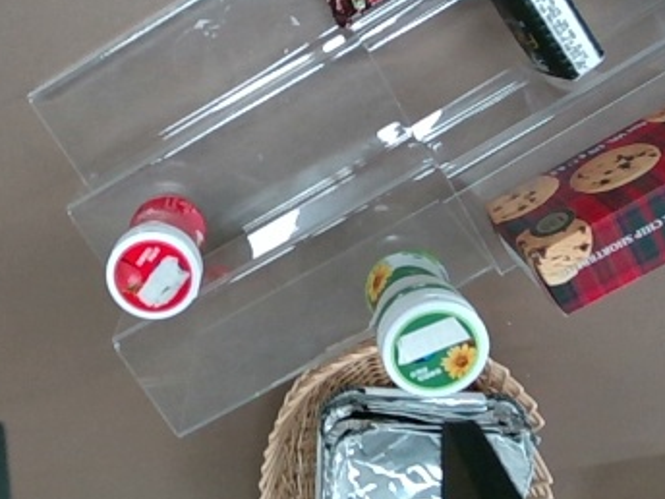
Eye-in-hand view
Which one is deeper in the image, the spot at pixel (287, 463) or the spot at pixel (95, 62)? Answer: spot at pixel (287, 463)
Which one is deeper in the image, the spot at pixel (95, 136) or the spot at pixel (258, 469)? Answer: spot at pixel (258, 469)
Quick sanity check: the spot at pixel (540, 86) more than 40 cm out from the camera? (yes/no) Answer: Yes
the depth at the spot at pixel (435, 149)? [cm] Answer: 57.4
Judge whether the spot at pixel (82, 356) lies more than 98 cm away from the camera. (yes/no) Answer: No
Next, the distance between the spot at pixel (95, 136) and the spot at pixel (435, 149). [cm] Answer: 25.2
